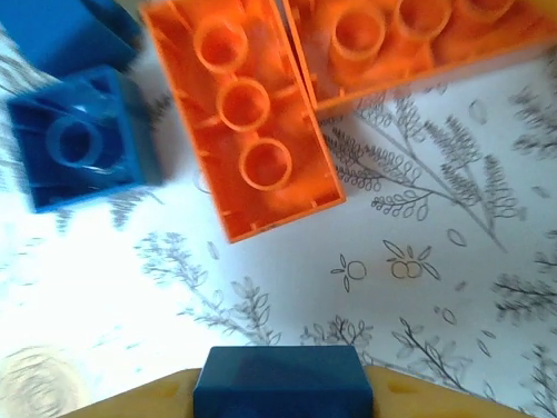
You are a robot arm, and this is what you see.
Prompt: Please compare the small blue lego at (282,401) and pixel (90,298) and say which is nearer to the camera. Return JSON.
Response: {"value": "small blue lego at (282,401)"}

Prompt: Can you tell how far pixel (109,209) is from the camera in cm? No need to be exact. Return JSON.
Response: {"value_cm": 14}

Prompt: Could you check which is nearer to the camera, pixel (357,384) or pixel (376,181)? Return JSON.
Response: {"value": "pixel (357,384)"}

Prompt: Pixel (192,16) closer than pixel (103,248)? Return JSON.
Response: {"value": true}

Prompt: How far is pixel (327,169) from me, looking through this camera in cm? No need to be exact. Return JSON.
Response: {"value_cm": 12}

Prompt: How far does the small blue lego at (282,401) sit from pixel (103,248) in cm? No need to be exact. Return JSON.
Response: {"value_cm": 9}

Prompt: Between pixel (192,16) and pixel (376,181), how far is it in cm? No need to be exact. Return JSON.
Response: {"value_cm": 7}

